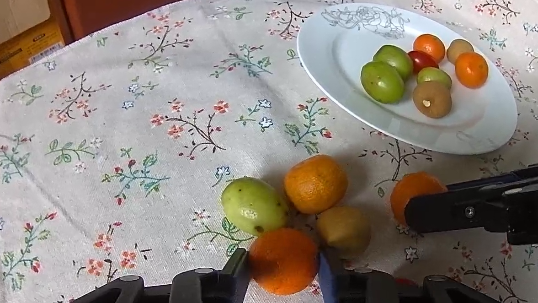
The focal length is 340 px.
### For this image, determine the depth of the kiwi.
0.162 metres

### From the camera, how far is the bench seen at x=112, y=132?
0.212 metres

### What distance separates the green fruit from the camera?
0.164 metres

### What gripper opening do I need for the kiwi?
0.024 metres

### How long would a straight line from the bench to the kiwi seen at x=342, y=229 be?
0.164 metres

